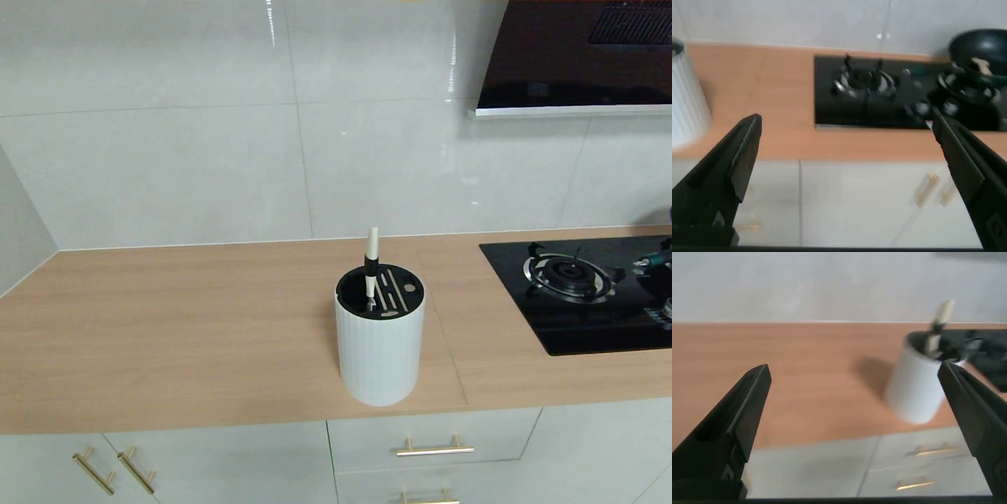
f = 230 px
> Distance of the spot at <738, 15> from the lens?
Maybe 33.4in.
> How do the spot at <836, 141> and the spot at <841, 195> compare, which is closer to the camera?
The nearer one is the spot at <836, 141>.
> Is the spot at <914, 186> nearer the camera than the spot at <926, 61>, or is it the reverse?
The nearer one is the spot at <914, 186>.
> What distance is the spot at <732, 98> from the camera at?
About 25.4in.
> Estimate depth: the spot at <889, 96>.
Looks like 28.7in.
> Based on this photo, what's the distance between the spot at <738, 15> and the spot at <732, 98>?
Around 15.8in, point to point.
